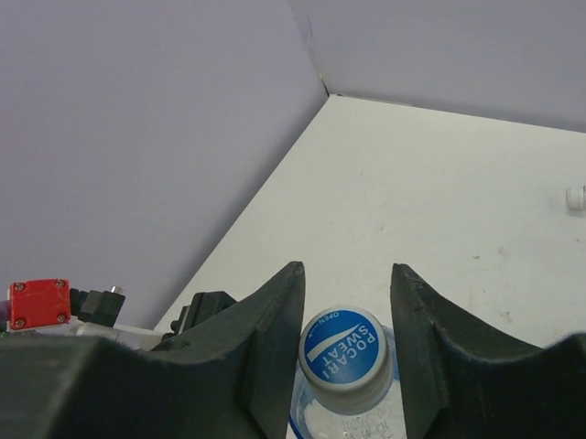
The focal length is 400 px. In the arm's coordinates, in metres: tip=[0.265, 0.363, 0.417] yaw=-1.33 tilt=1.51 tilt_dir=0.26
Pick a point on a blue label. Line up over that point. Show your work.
Blue label: pixel (341, 337)
Spot straight below the gripper: (456, 431)
Error right in the image ≈ -0.001 m
Error up in the image ≈ -0.028 m, after correcting for the viewing angle (in raw pixels, the point is above the landing spot)
Image right, in the arm's axes = (cos(yaw), sin(yaw)) = (cos(-1.33), sin(-1.33)) = (0.238, -0.971)
Image up, in the arm's axes = (-sin(yaw), cos(yaw)) = (0.971, 0.238)
Move = error right × image right + error up × image up = -0.001 × (0.238, -0.971) + (-0.028) × (0.971, 0.238) = (-0.027, -0.006) m
Goal = tip + move = (0.265, 0.363) + (-0.027, -0.006) = (0.238, 0.357) m
Length of the move = √((-0.027)² + (-0.006)²) = 0.028 m
Lined up already (within 0.02 m)? 0.028 ≥ 0.02, so no
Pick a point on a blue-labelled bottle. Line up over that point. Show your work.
Blue-labelled bottle: pixel (347, 404)
Spot straight below the gripper: (456, 431)
Error right in the image ≈ -0.001 m
Error up in the image ≈ -0.046 m, after correcting for the viewing angle (in raw pixels, the point is above the landing spot)
Image right, in the arm's axes = (cos(yaw), sin(yaw)) = (cos(-1.33), sin(-1.33)) = (0.238, -0.971)
Image up, in the arm's axes = (-sin(yaw), cos(yaw)) = (0.971, 0.238)
Move = error right × image right + error up × image up = -0.001 × (0.238, -0.971) + (-0.046) × (0.971, 0.238) = (-0.045, -0.010) m
Goal = tip + move = (0.265, 0.363) + (-0.045, -0.010) = (0.220, 0.353) m
Length of the move = √((-0.045)² + (-0.010)²) = 0.046 m
Lined up already (within 0.02 m)? 0.046 ≥ 0.02, so no
